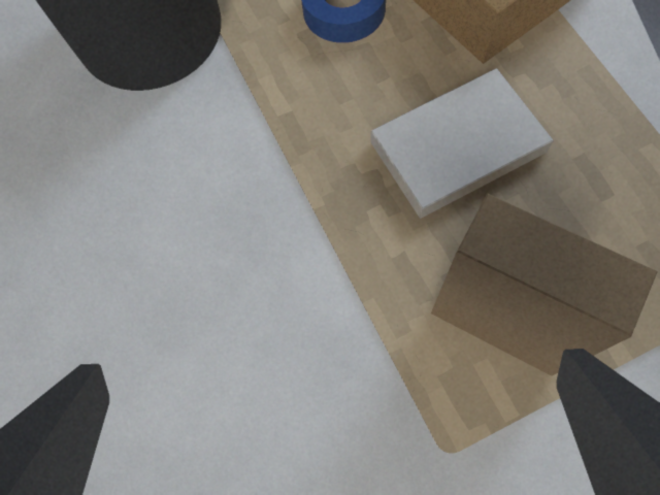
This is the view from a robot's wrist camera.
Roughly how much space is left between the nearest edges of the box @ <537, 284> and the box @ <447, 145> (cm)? 3.8
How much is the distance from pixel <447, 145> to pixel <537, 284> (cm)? 15.1
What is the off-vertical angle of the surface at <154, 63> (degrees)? 1
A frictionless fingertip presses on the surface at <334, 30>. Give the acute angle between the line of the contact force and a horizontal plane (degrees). 0
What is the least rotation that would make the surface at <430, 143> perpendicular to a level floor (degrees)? 90
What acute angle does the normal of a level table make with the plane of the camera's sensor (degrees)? 69
